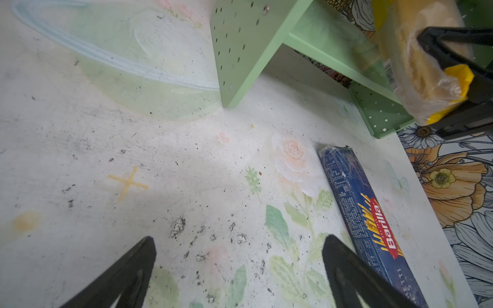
Distance and direction, both horizontal and vertical, from the gripper's aim to the Barilla box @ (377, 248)? Answer in a sentence. The lateral and vertical move bringing the gripper in line with the Barilla box is 7.9 in right and 5.8 in down.
How far forward is the Barilla box, measured from the fingertips along where the gripper points? Answer in a sentence. The fingertips would come level with the Barilla box after a forward move of 3.9 in.
